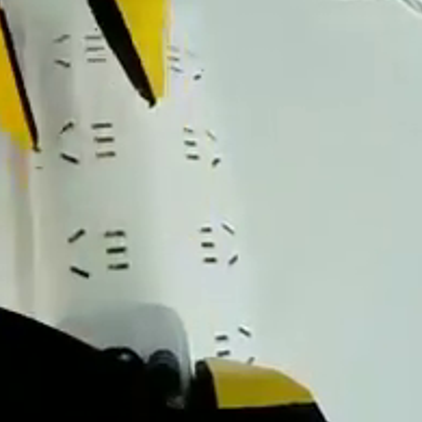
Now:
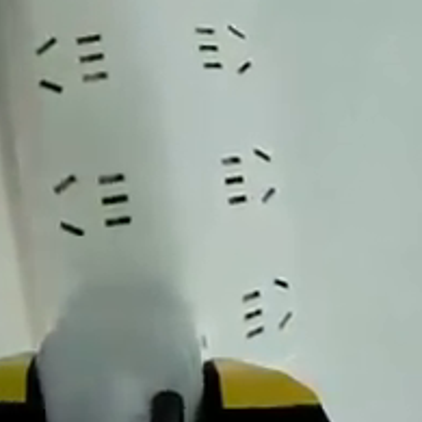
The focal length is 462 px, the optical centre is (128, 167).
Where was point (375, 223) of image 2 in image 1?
[321, 306]
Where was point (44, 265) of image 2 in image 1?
[42, 292]
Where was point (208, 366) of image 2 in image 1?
[202, 367]
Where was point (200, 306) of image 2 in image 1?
[181, 342]
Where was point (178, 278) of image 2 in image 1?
[166, 314]
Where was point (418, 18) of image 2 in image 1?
[362, 143]
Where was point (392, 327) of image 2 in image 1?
[338, 398]
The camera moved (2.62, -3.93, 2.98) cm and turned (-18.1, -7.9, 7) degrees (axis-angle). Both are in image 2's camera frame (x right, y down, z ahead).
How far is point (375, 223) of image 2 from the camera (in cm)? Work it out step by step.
Same point in image 1: (321, 306)
Lens distortion: too large to triangulate
Depth by eye ≈ 20.3 cm
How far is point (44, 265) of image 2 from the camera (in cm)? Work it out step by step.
Same point in image 1: (42, 292)
Lens distortion: too large to triangulate
Depth by eye ≈ 15.3 cm
